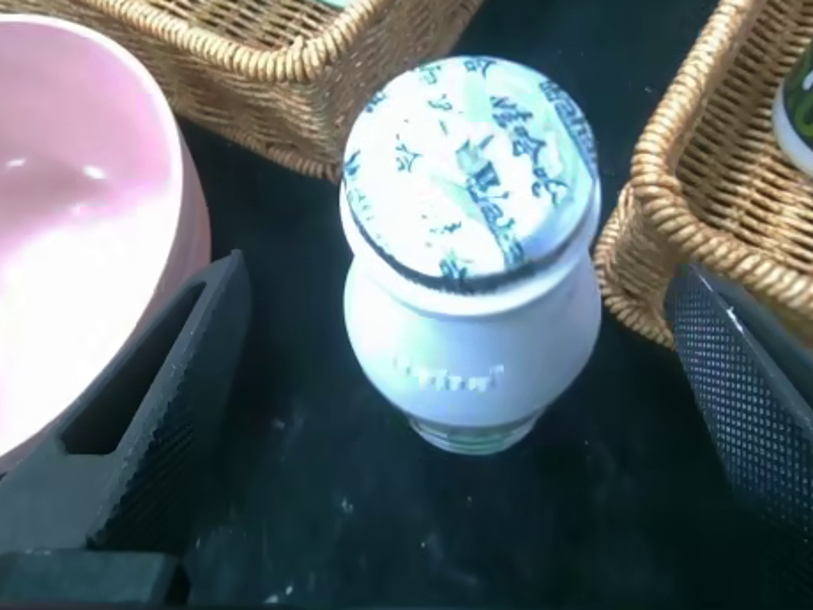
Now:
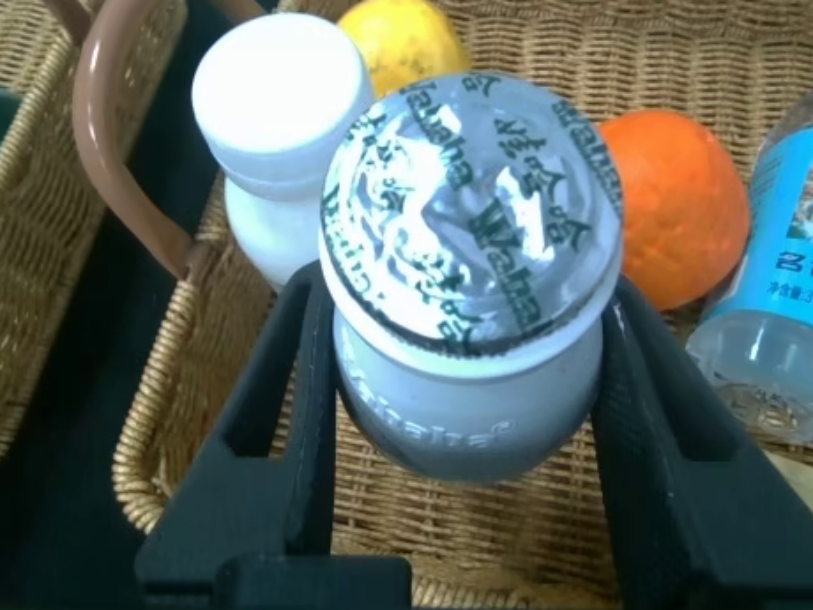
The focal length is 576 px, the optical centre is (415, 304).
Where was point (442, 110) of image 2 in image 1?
moved
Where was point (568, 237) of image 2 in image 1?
moved
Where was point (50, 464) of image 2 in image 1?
hidden
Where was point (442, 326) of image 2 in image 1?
moved
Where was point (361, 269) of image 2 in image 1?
moved
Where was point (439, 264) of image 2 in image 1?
moved
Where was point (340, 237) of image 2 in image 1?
moved
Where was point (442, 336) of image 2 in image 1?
moved
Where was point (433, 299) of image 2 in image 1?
moved
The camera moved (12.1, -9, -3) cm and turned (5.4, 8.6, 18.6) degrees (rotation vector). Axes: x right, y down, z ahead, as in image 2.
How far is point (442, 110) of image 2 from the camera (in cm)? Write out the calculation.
In image 1: it moved, so can't triangulate
Depth ≈ 7.2 cm
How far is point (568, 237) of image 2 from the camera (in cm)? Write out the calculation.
In image 1: it moved, so can't triangulate
Depth ≈ 6.8 cm
